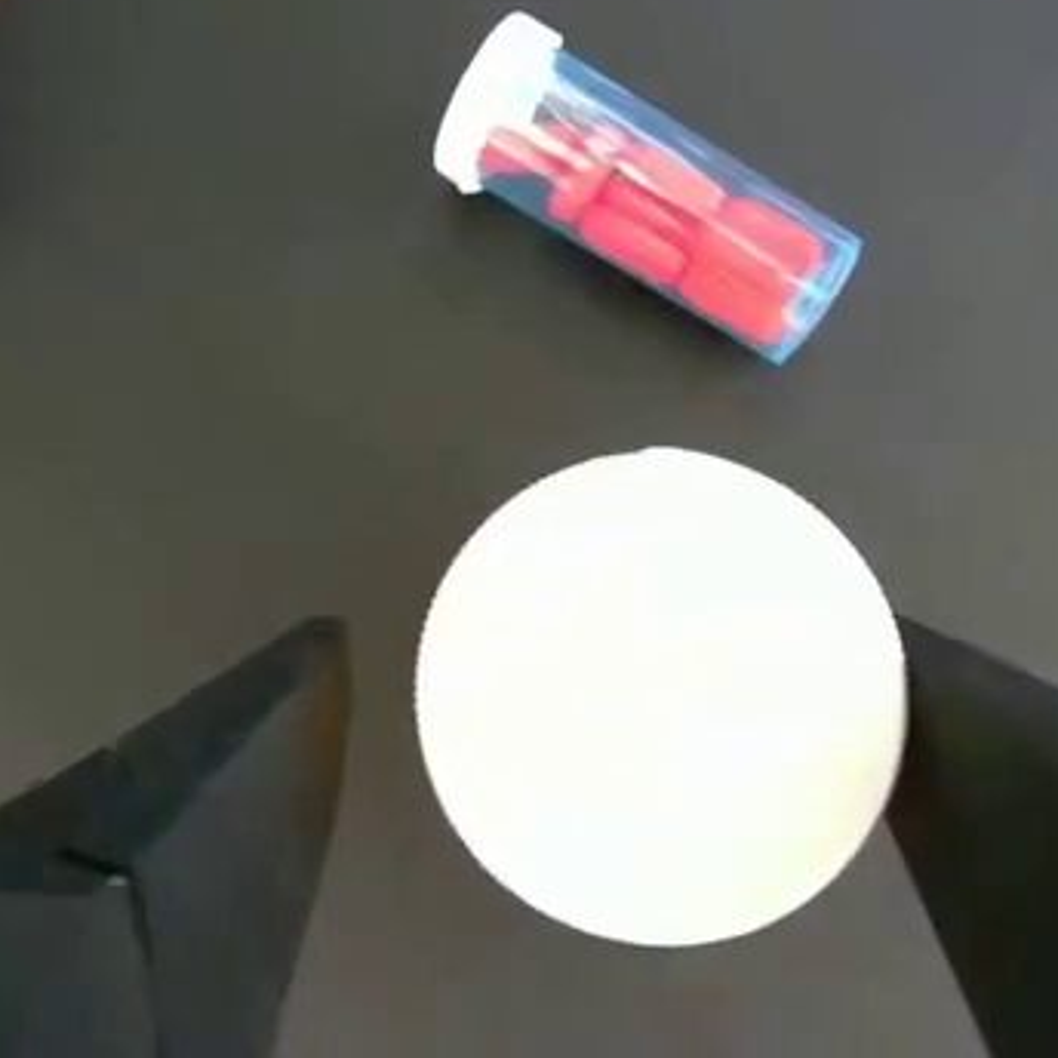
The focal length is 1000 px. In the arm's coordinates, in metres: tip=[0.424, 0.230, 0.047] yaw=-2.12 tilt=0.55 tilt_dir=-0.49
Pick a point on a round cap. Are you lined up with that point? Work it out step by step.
Round cap: pixel (662, 647)
Where the gripper would land: (628, 663)
Gap right in the image ≈ 0.002 m
Gap up in the image ≈ 0.000 m
Image right, in the arm's axes = (cos(yaw), sin(yaw)) = (cos(-2.12), sin(-2.12)) = (-0.522, -0.853)
Image up, in the arm's axes = (-sin(yaw), cos(yaw)) = (0.853, -0.522)
Move = gap right * image right + gap up * image up = 0.002 * (-0.522, -0.853) + 0.000 * (0.853, -0.522) = (-0.001, -0.002) m
Target = tip + move = (0.424, 0.230) + (-0.001, -0.002) = (0.423, 0.228) m
Distance to move = sqrt((-0.001)^2 + (-0.002)^2) = 0.002 m
Lined up (within 0.02 m)? 0.002 < 0.02, so yes
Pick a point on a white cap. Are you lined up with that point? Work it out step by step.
White cap: pixel (512, 72)
Where the gripper would land: (628, 663)
Gap right in the image ≈ -0.015 m
Gap up in the image ≈ 0.087 m
Image right, in the arm's axes = (cos(yaw), sin(yaw)) = (cos(-2.12), sin(-2.12)) = (-0.522, -0.853)
Image up, in the arm's axes = (-sin(yaw), cos(yaw)) = (0.853, -0.522)
Move = gap right * image right + gap up * image up = -0.015 * (-0.522, -0.853) + 0.087 * (0.853, -0.522) = (0.082, -0.033) m
Target = tip + move = (0.424, 0.230) + (0.082, -0.033) = (0.506, 0.197) m
Distance to move = sqrt(0.082^2 + (-0.033)^2) = 0.088 m
Lined up (within 0.02 m)? 0.088 >= 0.02, so no
